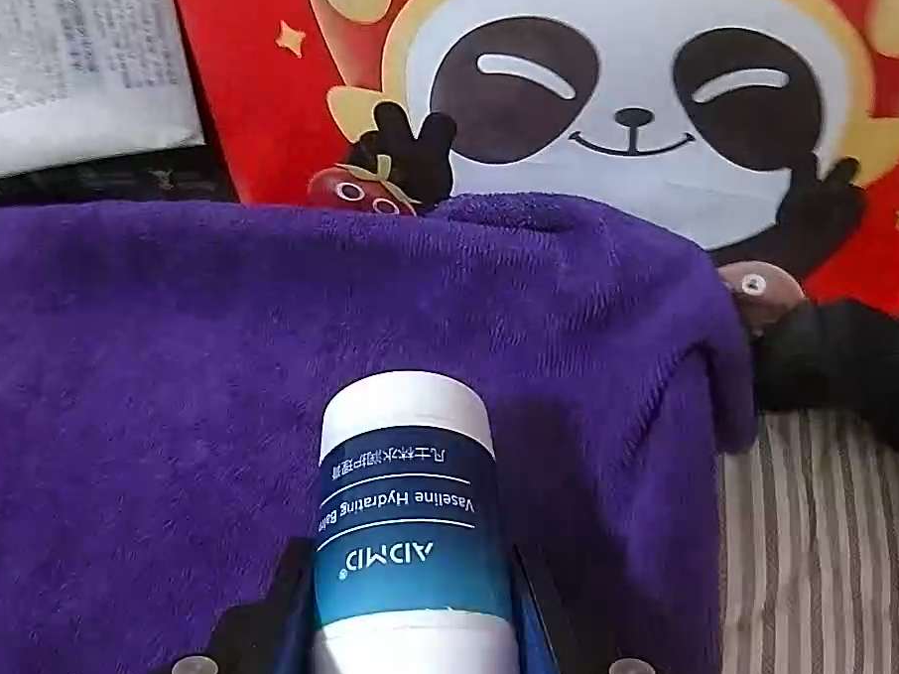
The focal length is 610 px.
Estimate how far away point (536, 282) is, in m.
0.14
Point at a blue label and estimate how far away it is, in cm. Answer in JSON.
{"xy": [409, 512], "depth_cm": 9.5}
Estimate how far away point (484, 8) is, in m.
0.11
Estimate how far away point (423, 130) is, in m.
0.14
